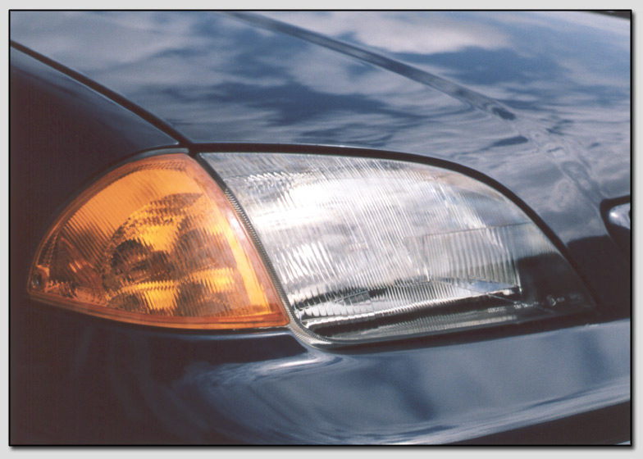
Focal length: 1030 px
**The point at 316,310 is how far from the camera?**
Approximately 86.5 cm

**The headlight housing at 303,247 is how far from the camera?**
Approximately 86.6 cm

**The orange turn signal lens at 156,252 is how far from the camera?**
Approximately 84.9 cm

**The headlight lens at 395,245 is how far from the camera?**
Approximately 88.0 cm

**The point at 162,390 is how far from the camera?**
Approximately 81.9 cm

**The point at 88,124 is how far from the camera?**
Approximately 88.3 cm

